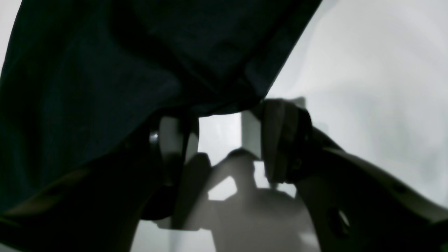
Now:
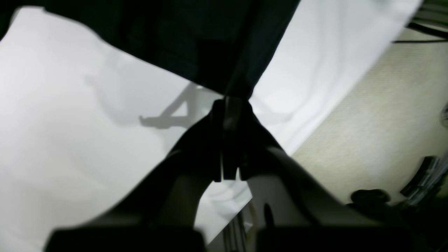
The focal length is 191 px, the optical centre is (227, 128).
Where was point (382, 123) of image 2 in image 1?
out of view
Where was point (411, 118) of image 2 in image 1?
out of view
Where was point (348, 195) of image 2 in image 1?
out of view
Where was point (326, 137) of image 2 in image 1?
out of view
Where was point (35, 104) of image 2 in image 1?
out of view
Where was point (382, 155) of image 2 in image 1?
out of view
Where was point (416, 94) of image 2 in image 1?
out of view
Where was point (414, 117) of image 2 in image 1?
out of view
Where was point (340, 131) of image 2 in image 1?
out of view
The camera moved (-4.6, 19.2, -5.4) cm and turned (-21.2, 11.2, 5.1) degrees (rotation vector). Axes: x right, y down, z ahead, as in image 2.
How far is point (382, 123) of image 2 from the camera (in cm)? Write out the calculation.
In image 1: out of view, so can't triangulate
Depth by eye ≈ 117.1 cm
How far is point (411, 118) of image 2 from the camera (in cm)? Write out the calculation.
In image 1: out of view, so can't triangulate
Depth by eye ≈ 115.6 cm
